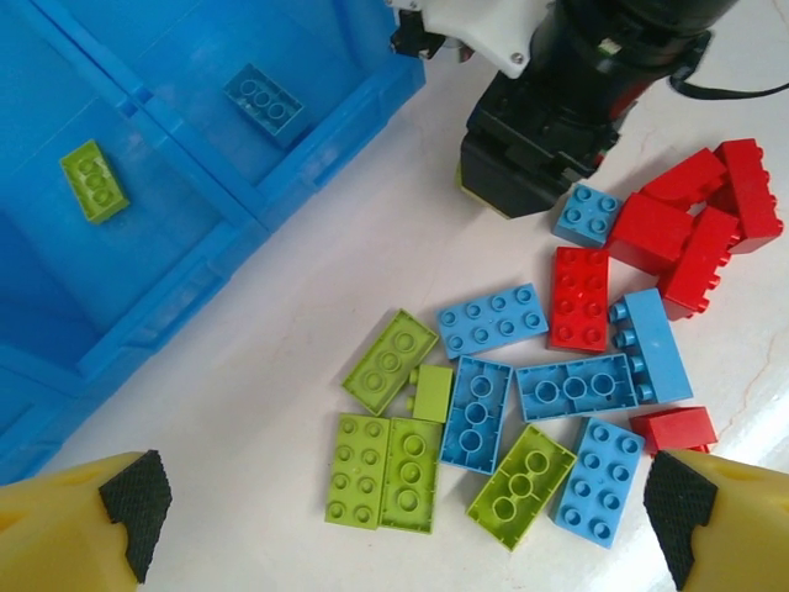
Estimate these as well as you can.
Q1. Assuming x increases rightward, does the green brick at column 535, row 468 have a smaller x-coordinate than the image's centre pixel?
A1. no

Q2. Suppose a fan blew on the green brick at column 535, row 468 from the side that faces the centre of the picture. Which way would it get pushed, left or right?
A2. right

